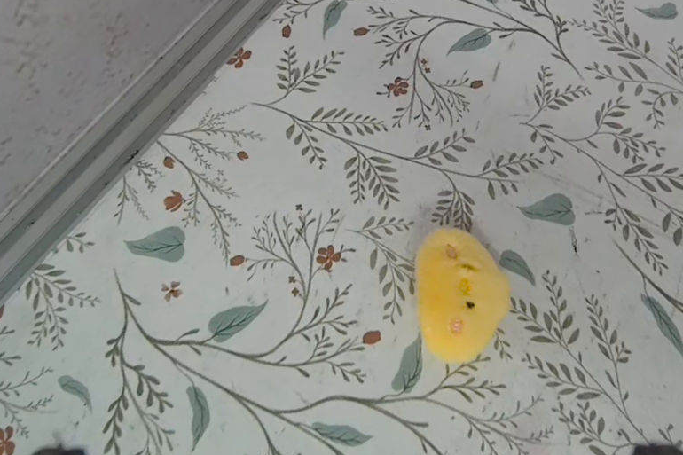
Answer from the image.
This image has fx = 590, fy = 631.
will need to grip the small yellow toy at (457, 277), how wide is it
4.7 centimeters.

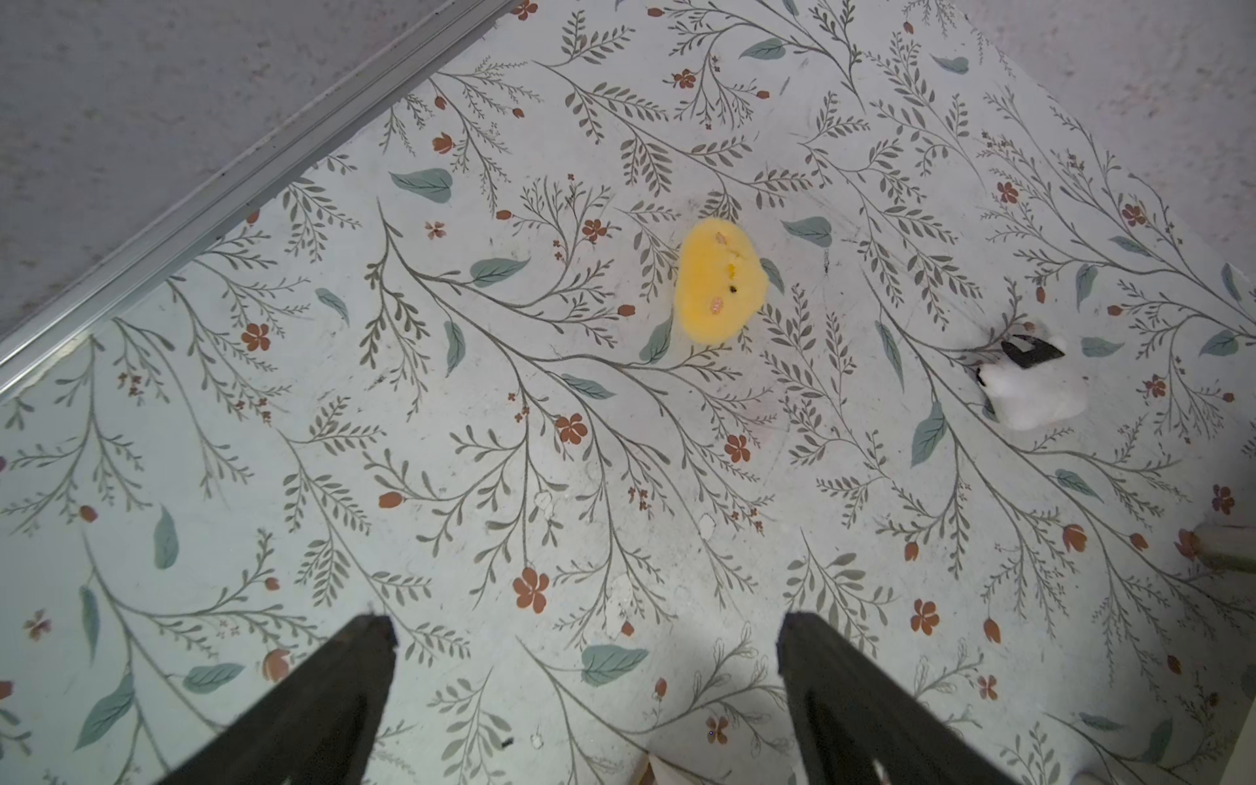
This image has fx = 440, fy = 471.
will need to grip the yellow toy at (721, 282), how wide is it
4.6 centimeters.

